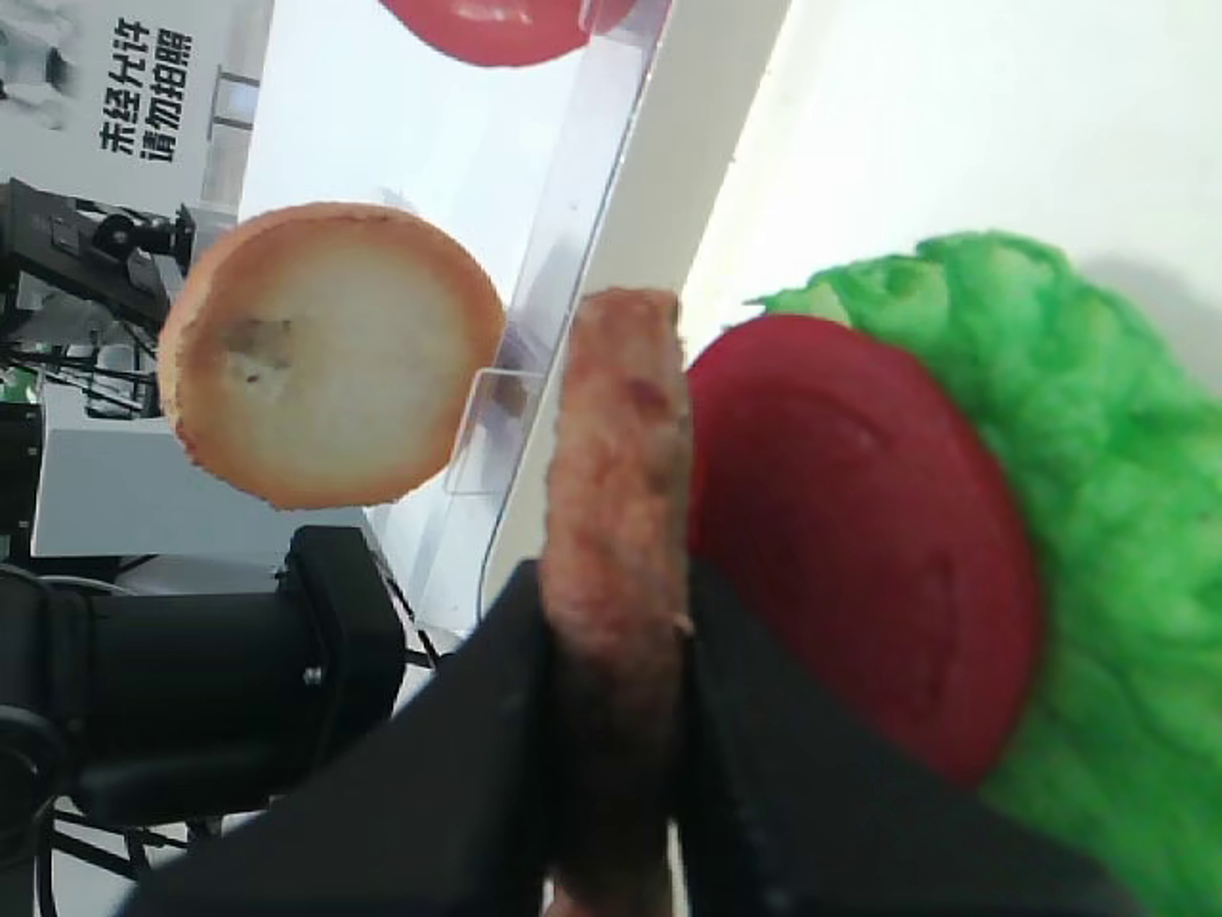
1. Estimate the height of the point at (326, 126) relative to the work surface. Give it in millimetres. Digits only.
0
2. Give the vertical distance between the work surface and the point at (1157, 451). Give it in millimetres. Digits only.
24
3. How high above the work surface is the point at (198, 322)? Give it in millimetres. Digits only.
95
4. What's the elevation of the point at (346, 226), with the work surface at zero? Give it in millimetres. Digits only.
62
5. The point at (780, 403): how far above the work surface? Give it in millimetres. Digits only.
34
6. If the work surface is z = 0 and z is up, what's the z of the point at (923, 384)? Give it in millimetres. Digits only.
31
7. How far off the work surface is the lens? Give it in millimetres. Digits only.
142
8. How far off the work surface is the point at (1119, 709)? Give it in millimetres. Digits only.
25
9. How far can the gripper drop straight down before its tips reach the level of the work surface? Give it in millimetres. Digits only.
72
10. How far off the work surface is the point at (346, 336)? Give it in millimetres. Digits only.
58
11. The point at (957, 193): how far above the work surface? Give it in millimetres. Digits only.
0
